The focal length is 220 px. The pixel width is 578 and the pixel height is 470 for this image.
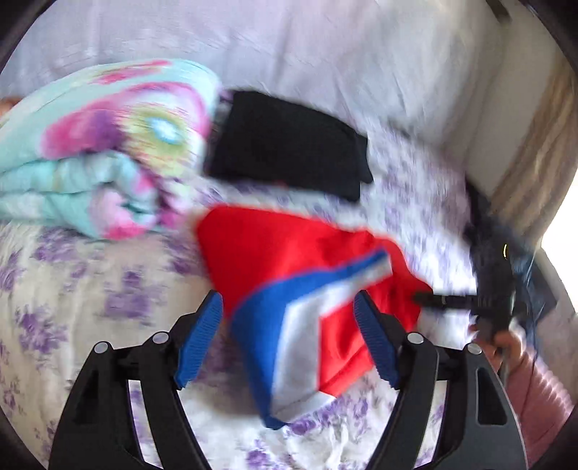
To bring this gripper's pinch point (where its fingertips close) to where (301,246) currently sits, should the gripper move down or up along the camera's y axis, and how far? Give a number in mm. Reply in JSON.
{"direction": "up", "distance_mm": 27}

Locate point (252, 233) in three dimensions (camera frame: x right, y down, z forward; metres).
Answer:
(-0.030, -0.004, 0.191)

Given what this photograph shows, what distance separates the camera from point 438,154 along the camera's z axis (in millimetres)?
674

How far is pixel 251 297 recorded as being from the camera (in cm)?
15.3

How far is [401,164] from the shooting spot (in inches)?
21.54

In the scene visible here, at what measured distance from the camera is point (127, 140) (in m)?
0.126

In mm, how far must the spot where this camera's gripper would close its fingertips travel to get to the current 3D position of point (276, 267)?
46

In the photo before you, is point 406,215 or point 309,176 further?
point 406,215

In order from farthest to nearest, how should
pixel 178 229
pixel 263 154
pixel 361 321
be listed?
pixel 263 154 > pixel 178 229 > pixel 361 321

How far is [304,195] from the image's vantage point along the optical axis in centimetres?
35.0

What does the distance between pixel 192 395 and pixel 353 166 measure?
0.384m

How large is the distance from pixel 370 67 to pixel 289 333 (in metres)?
0.624

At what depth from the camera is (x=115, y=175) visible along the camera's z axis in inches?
5.33

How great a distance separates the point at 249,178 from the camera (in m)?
0.306

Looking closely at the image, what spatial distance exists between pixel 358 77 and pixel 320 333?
1.950 ft

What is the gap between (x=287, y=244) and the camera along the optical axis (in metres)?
0.192

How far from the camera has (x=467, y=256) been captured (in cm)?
48.2

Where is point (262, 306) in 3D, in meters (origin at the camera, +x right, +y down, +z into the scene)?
(-0.017, 0.048, 0.149)

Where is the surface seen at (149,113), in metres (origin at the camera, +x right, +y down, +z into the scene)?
(-0.123, -0.111, 0.148)

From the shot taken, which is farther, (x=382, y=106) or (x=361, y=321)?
(x=382, y=106)

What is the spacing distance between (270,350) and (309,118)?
0.367 m

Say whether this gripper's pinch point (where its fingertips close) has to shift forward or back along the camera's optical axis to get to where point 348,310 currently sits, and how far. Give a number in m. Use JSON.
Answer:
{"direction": "forward", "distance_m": 0.049}

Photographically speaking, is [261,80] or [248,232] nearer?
[248,232]

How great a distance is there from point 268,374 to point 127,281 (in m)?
0.130

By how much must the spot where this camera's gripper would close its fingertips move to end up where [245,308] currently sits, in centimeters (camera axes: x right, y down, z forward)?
(-2.8, 1.5, 1.7)

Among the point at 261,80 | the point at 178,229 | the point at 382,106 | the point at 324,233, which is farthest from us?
the point at 382,106

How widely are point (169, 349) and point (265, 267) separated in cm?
11.0
